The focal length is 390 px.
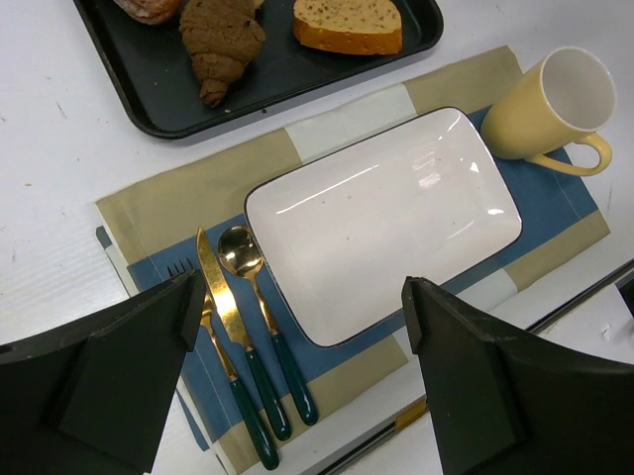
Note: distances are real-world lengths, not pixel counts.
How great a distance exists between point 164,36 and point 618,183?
53.2 centimetres

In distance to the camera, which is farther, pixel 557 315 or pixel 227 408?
pixel 557 315

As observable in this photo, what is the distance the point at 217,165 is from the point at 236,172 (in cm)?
1.8

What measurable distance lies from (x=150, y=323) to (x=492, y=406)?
0.292 ft

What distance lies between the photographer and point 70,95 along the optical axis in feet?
1.129

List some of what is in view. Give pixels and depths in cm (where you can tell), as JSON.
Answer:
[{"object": "white rectangular plate", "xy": [386, 218], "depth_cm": 37.6}, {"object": "yellow cup", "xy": [555, 99]}]

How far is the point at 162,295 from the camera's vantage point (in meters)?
0.118

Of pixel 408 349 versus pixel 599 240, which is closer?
pixel 408 349

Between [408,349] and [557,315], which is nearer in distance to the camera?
[408,349]

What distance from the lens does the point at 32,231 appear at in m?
0.319

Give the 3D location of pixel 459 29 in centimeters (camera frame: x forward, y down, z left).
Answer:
(44.9, -24.7, -16.5)

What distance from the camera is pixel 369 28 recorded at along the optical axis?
14.99 inches

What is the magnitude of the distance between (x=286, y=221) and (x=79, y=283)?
0.180m

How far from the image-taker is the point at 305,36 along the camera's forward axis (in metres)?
0.386

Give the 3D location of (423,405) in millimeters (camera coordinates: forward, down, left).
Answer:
(369, 157, -101)

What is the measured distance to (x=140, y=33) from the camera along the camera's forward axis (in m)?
0.367

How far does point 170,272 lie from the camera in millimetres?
331

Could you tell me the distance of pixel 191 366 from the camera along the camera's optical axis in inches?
12.76
